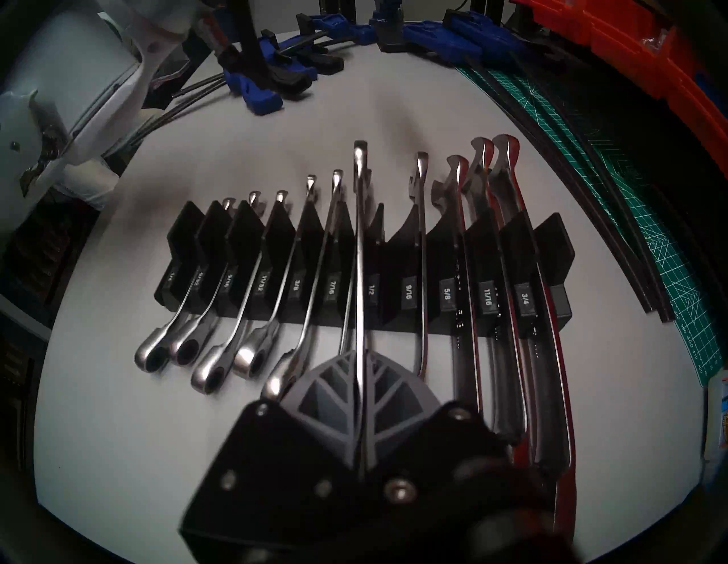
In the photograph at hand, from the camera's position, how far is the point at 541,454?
94 mm

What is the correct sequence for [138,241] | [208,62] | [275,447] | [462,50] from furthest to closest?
1. [208,62]
2. [462,50]
3. [138,241]
4. [275,447]

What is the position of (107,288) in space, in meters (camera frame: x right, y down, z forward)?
(-0.181, 0.007, 0.173)

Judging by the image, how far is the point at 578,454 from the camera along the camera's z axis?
0.346 feet

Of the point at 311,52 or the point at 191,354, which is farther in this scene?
the point at 311,52

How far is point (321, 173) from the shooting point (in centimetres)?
21.9

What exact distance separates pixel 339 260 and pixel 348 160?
0.122m

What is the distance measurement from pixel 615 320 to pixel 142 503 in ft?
0.894

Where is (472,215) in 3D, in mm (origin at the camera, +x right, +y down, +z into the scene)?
(77, -44, 184)

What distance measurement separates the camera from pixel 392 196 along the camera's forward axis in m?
0.199

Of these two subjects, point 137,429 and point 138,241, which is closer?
point 137,429

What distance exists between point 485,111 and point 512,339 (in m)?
0.255

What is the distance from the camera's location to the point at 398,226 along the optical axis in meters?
0.184

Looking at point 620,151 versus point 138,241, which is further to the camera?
point 620,151

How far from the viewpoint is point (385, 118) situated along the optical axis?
0.261m

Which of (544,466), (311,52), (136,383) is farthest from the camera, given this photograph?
(311,52)

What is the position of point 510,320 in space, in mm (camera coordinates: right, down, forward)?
(68, 19, 119)

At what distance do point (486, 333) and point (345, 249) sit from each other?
8.5cm

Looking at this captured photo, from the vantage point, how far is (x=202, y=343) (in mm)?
143

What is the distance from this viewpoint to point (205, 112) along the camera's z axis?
0.303 metres

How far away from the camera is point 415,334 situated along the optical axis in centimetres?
14.3

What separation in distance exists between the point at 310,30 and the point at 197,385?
17.90 inches

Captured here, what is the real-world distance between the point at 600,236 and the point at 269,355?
0.229 metres
